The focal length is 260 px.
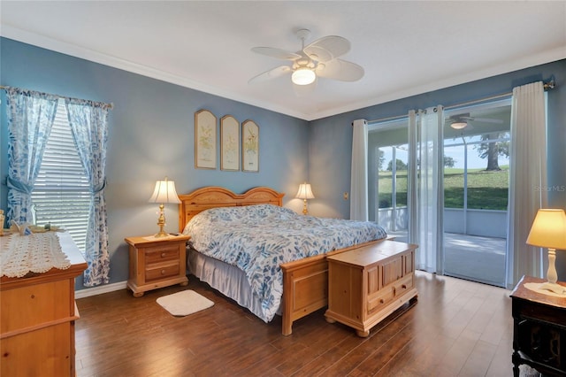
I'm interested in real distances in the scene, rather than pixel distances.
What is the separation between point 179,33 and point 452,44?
294 centimetres

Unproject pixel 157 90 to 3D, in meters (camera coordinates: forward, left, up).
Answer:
(3.63, 1.73, 1.35)

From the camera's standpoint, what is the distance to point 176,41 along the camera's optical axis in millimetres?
2857

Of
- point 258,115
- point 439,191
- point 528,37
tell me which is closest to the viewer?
point 528,37

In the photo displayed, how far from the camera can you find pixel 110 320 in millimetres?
2521

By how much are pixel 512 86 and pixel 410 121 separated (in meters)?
1.25

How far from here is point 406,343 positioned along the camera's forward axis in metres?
2.17

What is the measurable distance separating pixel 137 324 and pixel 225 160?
261cm

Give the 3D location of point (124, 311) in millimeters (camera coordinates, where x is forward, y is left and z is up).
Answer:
(2730, 1646, -1270)

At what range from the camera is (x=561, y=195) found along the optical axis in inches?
119

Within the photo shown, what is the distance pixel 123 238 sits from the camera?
336 cm

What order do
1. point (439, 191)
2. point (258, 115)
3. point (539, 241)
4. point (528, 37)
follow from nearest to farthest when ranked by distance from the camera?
point (539, 241), point (528, 37), point (439, 191), point (258, 115)

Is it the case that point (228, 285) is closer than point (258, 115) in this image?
Yes

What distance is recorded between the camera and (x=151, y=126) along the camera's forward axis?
3.58 metres

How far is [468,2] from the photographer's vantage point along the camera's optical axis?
88.3 inches

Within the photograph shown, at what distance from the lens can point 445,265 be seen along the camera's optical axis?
4344 mm

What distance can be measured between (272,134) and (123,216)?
292 centimetres

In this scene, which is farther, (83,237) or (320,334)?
(83,237)

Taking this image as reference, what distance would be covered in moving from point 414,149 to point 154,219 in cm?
402

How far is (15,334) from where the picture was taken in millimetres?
1182

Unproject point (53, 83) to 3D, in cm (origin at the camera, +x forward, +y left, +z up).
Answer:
(289, 252, 115)

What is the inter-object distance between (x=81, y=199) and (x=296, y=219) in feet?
9.24

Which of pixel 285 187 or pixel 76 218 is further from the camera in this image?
pixel 285 187
